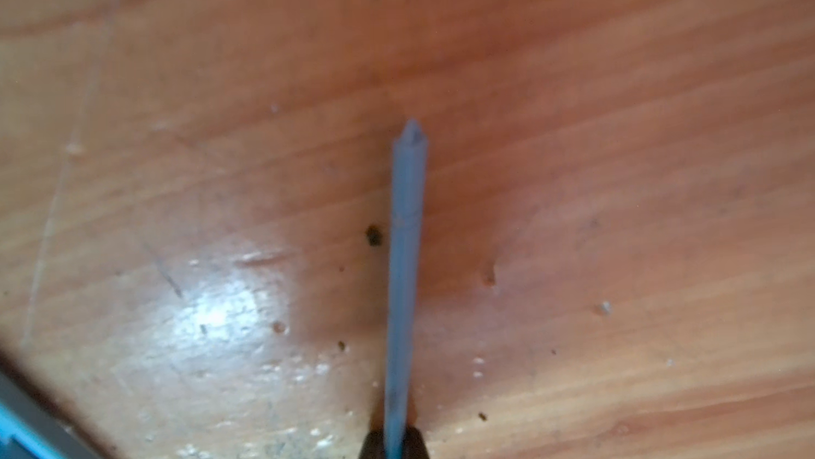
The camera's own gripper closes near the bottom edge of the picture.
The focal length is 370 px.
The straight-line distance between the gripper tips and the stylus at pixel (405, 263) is 5.4 centimetres.
